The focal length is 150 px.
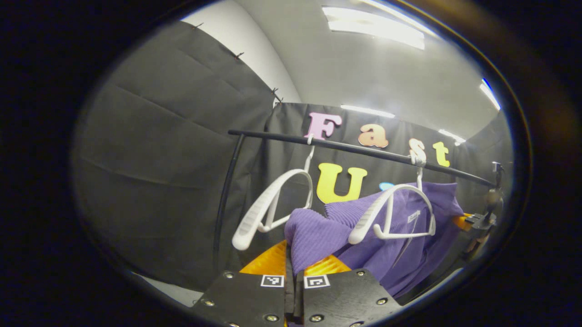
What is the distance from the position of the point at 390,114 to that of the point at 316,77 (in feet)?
5.714

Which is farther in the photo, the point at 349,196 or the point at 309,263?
the point at 349,196

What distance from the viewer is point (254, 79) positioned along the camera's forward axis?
1.079 m

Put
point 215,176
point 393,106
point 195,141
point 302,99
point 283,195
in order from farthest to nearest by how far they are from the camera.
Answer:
point 302,99, point 393,106, point 283,195, point 215,176, point 195,141

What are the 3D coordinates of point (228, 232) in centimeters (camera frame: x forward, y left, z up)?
(87.6, 44.7, -55.0)

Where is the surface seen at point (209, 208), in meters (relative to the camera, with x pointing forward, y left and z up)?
(0.788, 0.511, -0.308)

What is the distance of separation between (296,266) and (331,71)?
2681 mm

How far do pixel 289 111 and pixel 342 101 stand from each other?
1.979 meters

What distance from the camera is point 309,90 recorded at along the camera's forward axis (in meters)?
2.494

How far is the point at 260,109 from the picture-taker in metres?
1.200

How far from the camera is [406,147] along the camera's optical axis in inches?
35.11

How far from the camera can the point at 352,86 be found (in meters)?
2.061

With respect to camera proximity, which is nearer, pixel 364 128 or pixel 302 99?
pixel 364 128

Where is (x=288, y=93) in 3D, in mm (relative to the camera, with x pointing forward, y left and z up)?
(2039, 31, 1305)

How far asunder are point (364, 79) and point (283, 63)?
1403 millimetres

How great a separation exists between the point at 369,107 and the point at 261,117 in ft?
8.068

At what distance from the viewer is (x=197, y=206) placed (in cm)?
71.1

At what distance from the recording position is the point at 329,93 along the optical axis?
2.466 meters

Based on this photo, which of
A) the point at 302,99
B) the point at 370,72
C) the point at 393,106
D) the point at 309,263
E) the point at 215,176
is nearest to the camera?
the point at 309,263

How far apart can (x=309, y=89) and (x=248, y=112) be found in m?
1.995

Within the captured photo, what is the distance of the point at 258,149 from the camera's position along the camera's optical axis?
1130mm

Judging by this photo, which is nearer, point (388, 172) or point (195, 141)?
point (195, 141)

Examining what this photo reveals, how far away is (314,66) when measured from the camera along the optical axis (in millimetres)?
1830
